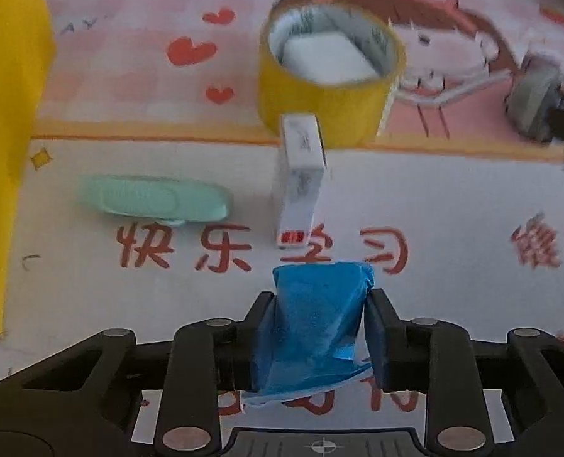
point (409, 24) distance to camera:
13.4 inches
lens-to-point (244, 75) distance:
11.3 inches
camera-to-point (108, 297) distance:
7.8 inches
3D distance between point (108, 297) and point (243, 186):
3.5 inches
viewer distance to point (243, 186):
9.4 inches
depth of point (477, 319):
8.0 inches
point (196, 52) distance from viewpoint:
11.8 inches
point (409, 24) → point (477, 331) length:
10.0 inches
